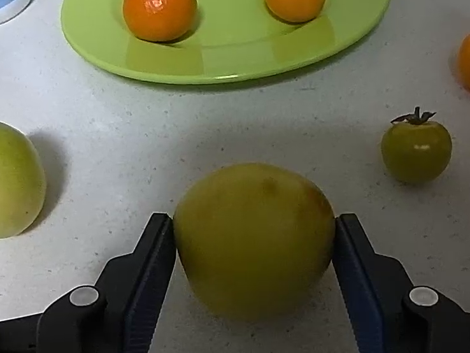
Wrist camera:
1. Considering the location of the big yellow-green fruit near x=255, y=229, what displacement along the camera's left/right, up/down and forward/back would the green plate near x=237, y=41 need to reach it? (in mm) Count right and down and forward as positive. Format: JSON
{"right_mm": 9, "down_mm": 72, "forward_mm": -120}
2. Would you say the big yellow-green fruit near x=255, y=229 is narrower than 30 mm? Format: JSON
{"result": false}
